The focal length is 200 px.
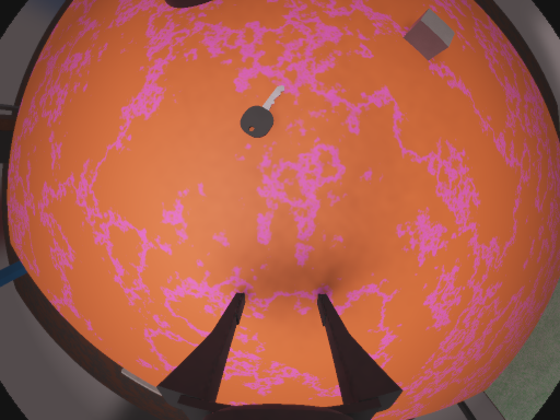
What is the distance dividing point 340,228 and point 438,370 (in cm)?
36.7

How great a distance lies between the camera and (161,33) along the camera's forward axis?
0.121 m

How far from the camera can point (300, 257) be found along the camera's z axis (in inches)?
6.26

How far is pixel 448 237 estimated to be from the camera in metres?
0.158

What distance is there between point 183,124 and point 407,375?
434 mm

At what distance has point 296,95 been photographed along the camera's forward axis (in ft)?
0.449

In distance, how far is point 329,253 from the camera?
0.520ft

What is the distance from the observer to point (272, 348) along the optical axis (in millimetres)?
177

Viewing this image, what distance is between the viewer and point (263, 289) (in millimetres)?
164

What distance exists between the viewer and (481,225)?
15.7cm

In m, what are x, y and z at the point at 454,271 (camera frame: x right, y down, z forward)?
(0.200, 0.071, 0.166)

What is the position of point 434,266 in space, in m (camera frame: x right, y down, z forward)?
(0.161, 0.058, 0.163)

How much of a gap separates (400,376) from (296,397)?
16.2 cm
